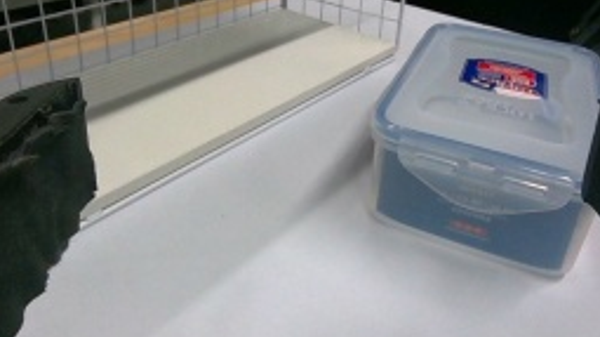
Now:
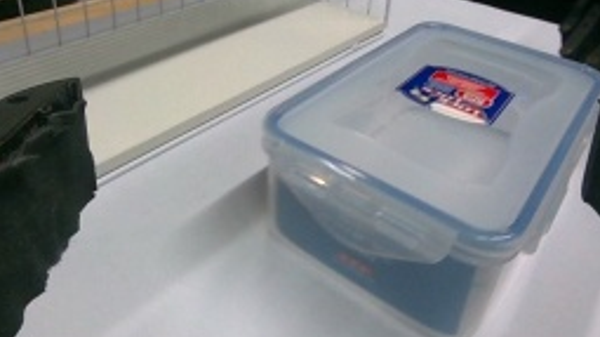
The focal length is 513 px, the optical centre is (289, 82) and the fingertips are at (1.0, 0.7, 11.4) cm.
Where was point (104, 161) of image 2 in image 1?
[129, 182]
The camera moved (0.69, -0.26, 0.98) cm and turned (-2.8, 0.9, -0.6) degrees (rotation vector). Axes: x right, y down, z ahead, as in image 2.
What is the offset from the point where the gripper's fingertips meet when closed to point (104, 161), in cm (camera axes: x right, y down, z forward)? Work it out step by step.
Same point in image 1: (129, 182)
Lens distortion: small
Without the rotation = (129, 182) rotated by (2.8, -0.9, 0.6) degrees = (121, 155)
Parallax in x = 121 - 104 = 17 px
Pixels from centre = 121 - 289 = -168 px
Depth = (focal length * move right - pixels from centre * move ahead) / parallax = (513 * 0.69 - (-168) * 0.98) / 17 = (353.97 - (-164.64)) / 17 = 518.61 / 17 = 30.5 cm
Right of the camera = (x - centre x) * depth / focal length = (104 - 289) * 30.5 / 513 = -11.0 cm
Down from the camera = (y - centre y) * depth / focal length = (161 - 82) * 30.5 / 513 = 4.7 cm
Offset = (right, down, depth) - fingertips = (-11.0, 4.7, 30.5) - (1.0, 0.7, 11.4) = (-12.0, 4.0, 19.1) cm
Would closing now pinch that exact spot? no
